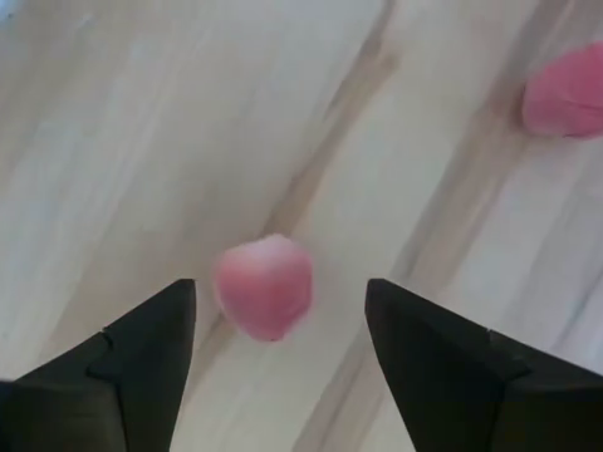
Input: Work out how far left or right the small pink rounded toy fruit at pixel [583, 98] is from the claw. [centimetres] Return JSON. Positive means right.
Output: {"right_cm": 9.2}
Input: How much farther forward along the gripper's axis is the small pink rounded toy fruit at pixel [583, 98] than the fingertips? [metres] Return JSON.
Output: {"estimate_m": 0.032}
